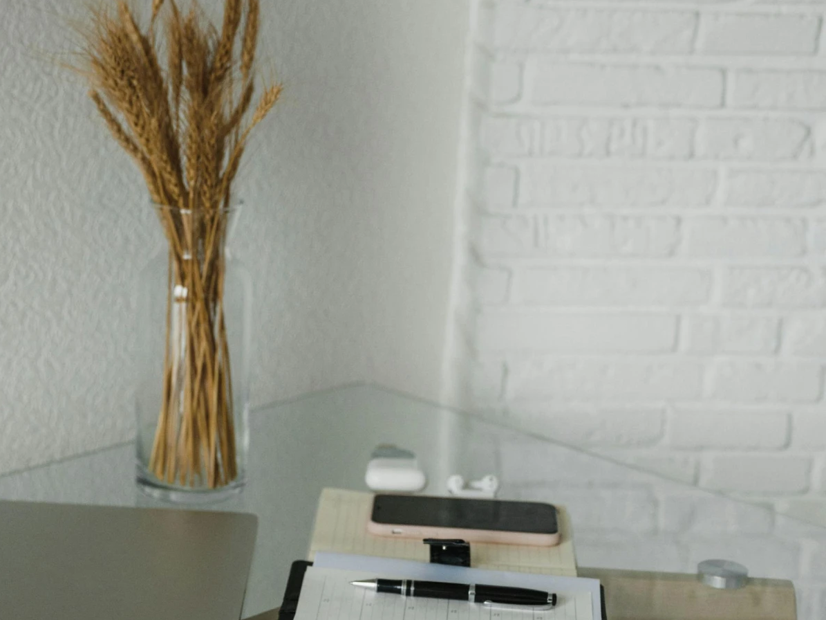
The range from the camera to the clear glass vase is 155 cm.
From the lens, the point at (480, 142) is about 183 cm away.
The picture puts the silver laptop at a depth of 138 cm.
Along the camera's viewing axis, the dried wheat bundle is 153 cm out.
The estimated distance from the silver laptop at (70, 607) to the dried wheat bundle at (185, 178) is 33 cm.
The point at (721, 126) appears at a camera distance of 181 cm.
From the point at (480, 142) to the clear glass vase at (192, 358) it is 41 cm.
